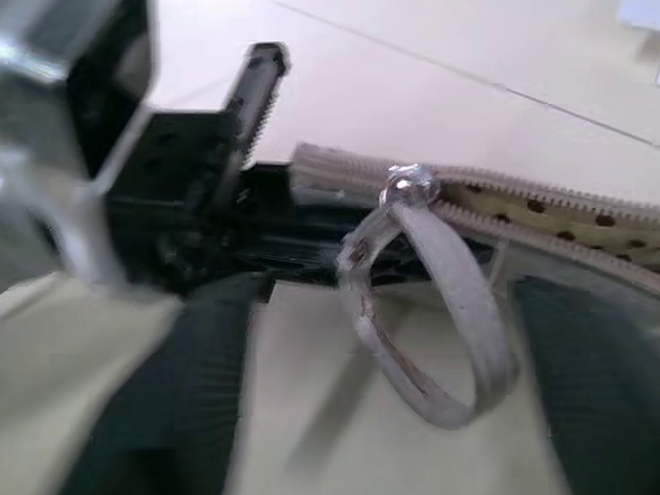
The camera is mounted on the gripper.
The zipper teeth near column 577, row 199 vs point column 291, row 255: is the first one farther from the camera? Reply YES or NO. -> NO
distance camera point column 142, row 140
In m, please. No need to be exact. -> Measured from the camera, point column 142, row 140 is 0.15 metres away.
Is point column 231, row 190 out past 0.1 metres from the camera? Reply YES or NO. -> YES
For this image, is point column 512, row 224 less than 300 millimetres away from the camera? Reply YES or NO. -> YES
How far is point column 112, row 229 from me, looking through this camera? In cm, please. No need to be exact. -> Point column 112, row 229 sits 14 centimetres from the camera.
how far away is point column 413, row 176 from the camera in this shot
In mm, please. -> Point column 413, row 176 sits 114 millimetres from the camera.
